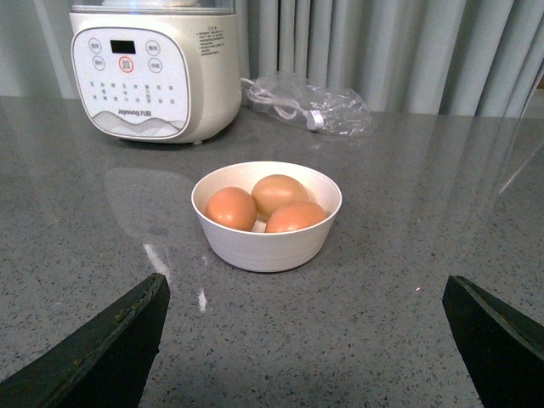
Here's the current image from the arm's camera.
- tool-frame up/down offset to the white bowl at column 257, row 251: Down: 0.073m
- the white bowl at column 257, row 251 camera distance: 0.234m
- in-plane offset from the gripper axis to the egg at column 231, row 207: Left: 0.041m and down: 0.063m
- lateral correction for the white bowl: Left
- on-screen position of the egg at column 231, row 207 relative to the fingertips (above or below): Above
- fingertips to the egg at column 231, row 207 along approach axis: 0.154m
